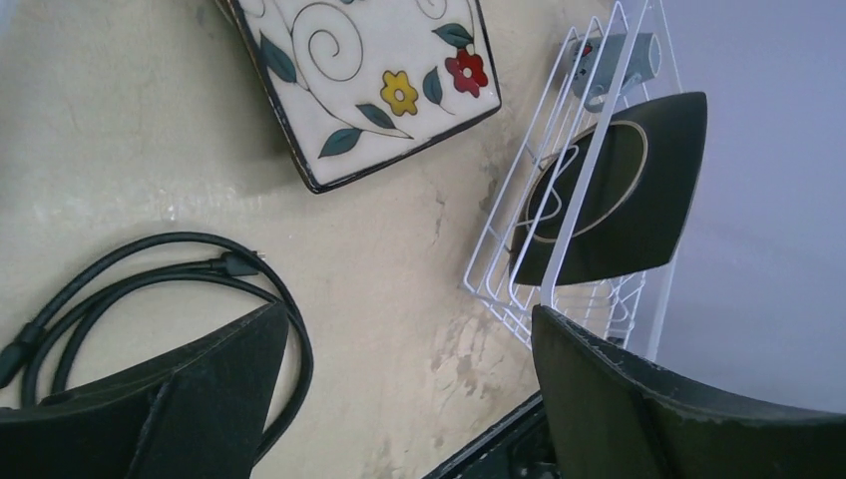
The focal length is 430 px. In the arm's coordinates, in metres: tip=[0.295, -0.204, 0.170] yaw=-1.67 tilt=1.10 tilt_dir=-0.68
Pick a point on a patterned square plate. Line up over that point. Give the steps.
Patterned square plate: pixel (374, 67)
Where the gripper would land: (228, 282)
Offset right in the picture: about 0.081 m
Offset up in the picture: about 0.140 m
Picture right, in the arm's axes = (cos(yaw), sin(yaw)) = (cos(-1.67), sin(-1.67)) = (-0.099, -0.995)
Picture up, in the arm's axes = (-sin(yaw), cos(yaw)) = (0.995, -0.099)
Move = offset right * picture right + offset up * picture up = 0.081 * (-0.099, -0.995) + 0.140 * (0.995, -0.099) = (0.131, -0.094) m
Target = tip + move = (0.295, -0.204) + (0.131, -0.094) = (0.426, -0.298) m
Distance to move = sqrt(0.131^2 + (-0.094)^2) = 0.161 m
Lined up before moving (within 0.02 m)? 0.161 >= 0.02, so no
